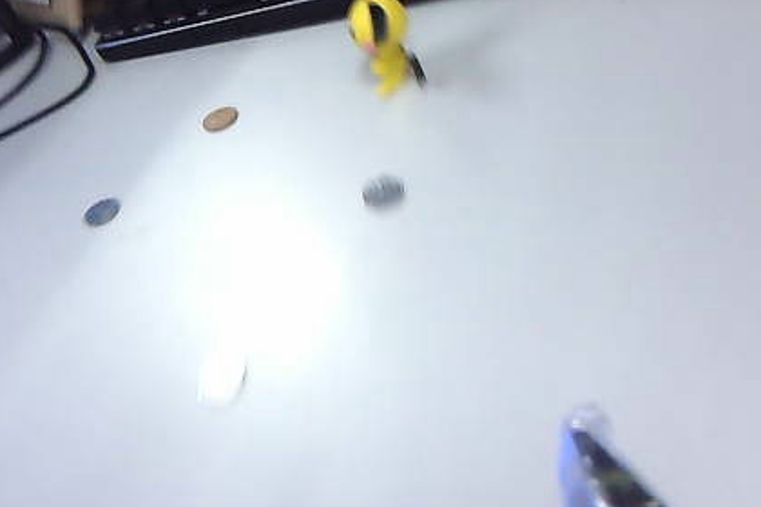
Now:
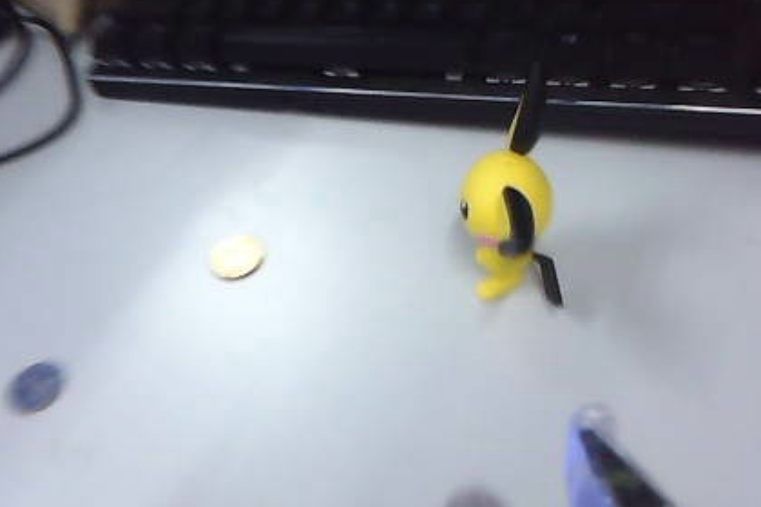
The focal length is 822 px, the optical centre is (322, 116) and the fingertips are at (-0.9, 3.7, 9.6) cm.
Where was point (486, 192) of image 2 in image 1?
[360, 13]
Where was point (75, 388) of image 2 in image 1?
[128, 206]
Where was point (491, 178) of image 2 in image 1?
[362, 4]
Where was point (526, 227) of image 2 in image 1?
[381, 20]
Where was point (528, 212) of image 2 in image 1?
[382, 13]
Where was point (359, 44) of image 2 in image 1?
out of view
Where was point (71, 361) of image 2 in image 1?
[122, 194]
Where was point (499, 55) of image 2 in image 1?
out of view
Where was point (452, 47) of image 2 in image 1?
out of view
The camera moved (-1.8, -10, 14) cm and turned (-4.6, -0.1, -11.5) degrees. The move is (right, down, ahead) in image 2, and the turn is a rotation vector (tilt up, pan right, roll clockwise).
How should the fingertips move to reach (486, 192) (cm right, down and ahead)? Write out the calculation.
Same point in image 1: (360, 13)
Lens distortion: small
Corrected for the turn = (360, 13) rotated by (4.6, 0.1, 11.5) degrees = (389, -44)
Shift in y = -44 - 192 = -236 px
Pixels from centre = -44 - 116 = -160 px
Depth = (focal length * move down - pixels from centre * move ahead) / shift = (822 * (-10) - (-160) * 14) / (-236) = (-8220 - (-2240)) / (-236) = -5980 / (-236) = 25.3 cm
Right of the camera = (x - centre x) * depth / focal length = (486 - 322) * 25.3 / 822 = 5.0 cm
Down from the camera = (y - centre y) * depth / focal length = (192 - 116) * 25.3 / 822 = 2.3 cm
Offset = (right, down, depth) - fingertips = (5.0, 2.3, 25.3) - (-0.9, 3.7, 9.6) = (5.9, -1.4, 15.7) cm
Between the fingers? no
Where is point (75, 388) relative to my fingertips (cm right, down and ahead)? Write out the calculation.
Same point in image 1: (128, 206)
Lens distortion: small
Corrected for the turn = (128, 206) rotated by (4.6, 0.1, 11.5) degrees = (123, 100)
Shift in y = 100 - 388 = -288 px
Pixels from centre = 100 - 116 = -16 px
Depth = (focal length * move down - pixels from centre * move ahead) / shift = (822 * (-10) - (-16) * 14) / (-288) = (-8220 - (-224)) / (-288) = -7996 / (-288) = 27.8 cm
Right of the camera = (x - centre x) * depth / focal length = (75 - 322) * 27.8 / 822 = -8.4 cm
Down from the camera = (y - centre y) * depth / focal length = (388 - 116) * 27.8 / 822 = 9.2 cm
Offset = (right, down, depth) - fingertips = (-8.4, 9.2, 27.8) - (-0.9, 3.7, 9.6) = (-7.5, 5.5, 18.2) cm
Between the fingers? no
